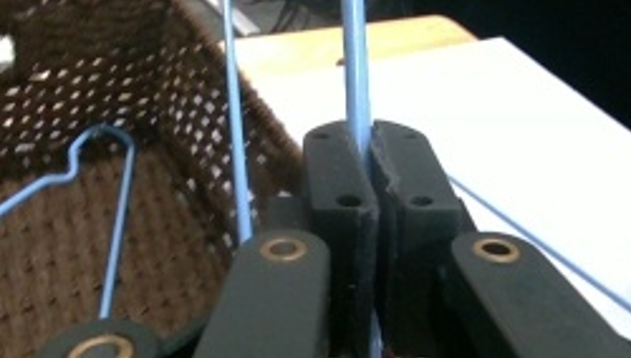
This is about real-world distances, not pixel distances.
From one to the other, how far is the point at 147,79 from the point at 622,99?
1.12 m

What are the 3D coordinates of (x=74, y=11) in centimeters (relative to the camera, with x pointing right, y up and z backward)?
(-13.7, 9.5, -31.9)

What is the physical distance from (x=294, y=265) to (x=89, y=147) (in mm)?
343

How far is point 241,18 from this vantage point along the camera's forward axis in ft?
6.36

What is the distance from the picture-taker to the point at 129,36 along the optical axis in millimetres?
351

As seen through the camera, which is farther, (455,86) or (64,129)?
(455,86)

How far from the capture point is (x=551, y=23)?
1.29 meters

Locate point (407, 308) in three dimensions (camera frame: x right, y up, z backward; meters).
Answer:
(0.015, -0.022, -0.090)

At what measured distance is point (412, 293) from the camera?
3.50 inches

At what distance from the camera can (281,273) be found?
2.90 inches

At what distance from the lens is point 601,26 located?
3.935 ft

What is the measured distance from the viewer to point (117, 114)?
0.39 meters

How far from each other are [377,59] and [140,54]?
315 mm

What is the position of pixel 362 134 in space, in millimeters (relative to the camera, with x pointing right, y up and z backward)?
(10, 9, -117)

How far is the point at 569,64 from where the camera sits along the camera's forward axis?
1.27 meters

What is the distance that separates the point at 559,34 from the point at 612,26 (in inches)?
4.80

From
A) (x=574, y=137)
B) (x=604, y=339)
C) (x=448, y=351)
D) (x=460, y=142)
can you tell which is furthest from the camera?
(x=574, y=137)

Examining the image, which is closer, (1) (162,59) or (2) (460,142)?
(1) (162,59)

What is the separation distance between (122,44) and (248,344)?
32.9cm

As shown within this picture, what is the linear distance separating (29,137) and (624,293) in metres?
0.46

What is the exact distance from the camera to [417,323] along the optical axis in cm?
9.0

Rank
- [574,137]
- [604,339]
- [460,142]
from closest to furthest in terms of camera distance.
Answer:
[604,339]
[460,142]
[574,137]

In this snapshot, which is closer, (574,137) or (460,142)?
(460,142)
